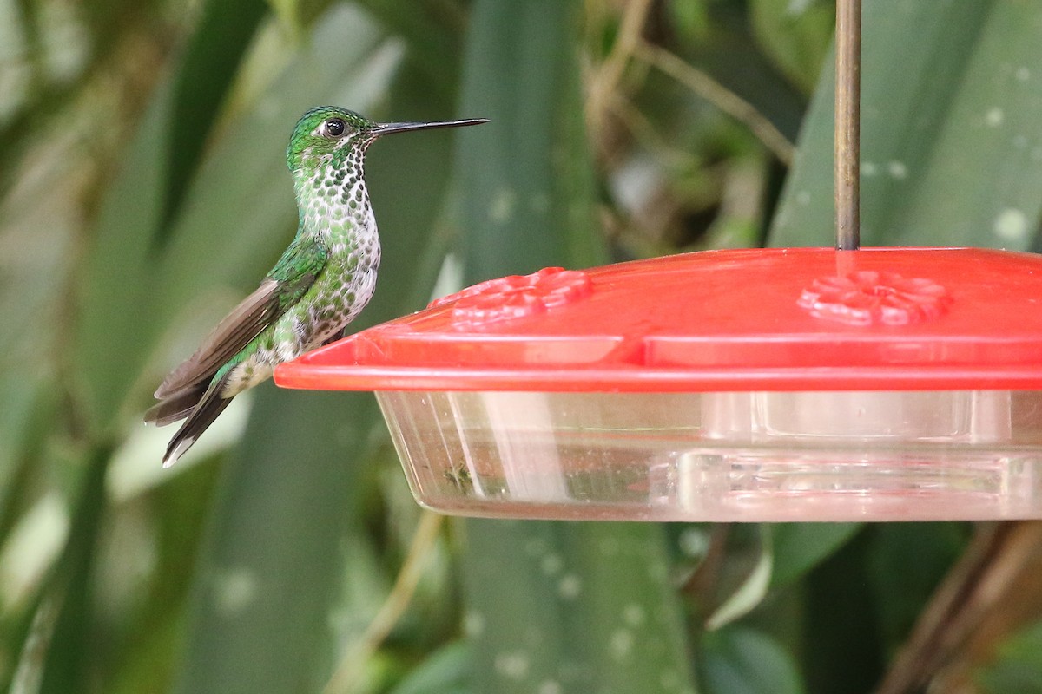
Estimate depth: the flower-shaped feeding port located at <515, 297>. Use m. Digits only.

0.316

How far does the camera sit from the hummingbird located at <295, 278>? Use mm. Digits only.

342

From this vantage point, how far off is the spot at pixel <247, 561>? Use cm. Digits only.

45.0

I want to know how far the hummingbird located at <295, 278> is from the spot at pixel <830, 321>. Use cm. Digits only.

10.4

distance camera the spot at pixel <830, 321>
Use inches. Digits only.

11.3

